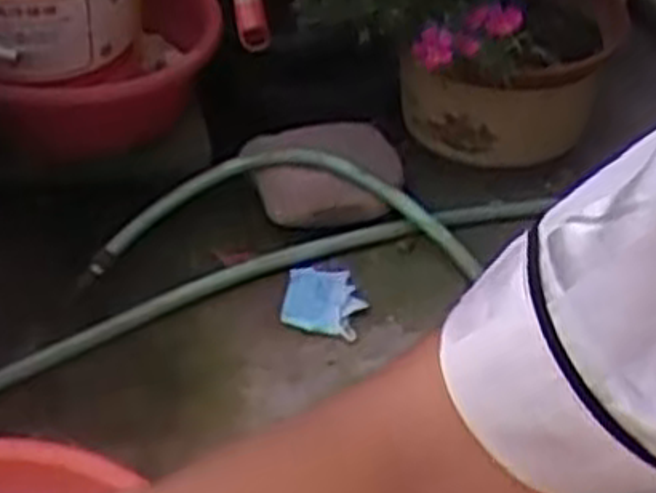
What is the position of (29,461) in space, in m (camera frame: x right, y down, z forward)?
(-0.235, 0.169, 0.846)

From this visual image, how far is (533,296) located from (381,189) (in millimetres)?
959

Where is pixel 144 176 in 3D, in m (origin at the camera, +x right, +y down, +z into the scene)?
(-0.211, -0.080, 1.254)

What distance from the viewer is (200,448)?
102.2 centimetres

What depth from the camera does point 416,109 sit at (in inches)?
48.64

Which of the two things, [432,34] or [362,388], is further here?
[432,34]

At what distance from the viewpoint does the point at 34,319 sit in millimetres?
1114

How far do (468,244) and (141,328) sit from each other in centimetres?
37.9

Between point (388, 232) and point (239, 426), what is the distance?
1.016 ft

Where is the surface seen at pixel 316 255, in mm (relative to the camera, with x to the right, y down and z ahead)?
(-13, 10, 1199)

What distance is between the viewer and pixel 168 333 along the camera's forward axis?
1096 millimetres

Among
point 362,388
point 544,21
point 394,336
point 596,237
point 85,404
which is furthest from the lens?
point 544,21

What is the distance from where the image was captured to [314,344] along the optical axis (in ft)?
3.58

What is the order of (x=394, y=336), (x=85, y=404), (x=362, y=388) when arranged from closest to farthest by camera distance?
(x=362, y=388) < (x=85, y=404) < (x=394, y=336)

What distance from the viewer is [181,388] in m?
1.03

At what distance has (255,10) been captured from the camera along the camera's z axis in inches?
40.47

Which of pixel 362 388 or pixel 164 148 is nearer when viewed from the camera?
pixel 362 388

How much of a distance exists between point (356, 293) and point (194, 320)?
172 mm

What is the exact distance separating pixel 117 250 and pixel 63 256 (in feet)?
0.21

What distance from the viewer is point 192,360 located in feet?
3.50

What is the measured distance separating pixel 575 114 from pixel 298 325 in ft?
1.36

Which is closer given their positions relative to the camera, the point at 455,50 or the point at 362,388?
the point at 362,388

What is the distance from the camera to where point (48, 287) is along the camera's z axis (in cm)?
112.8
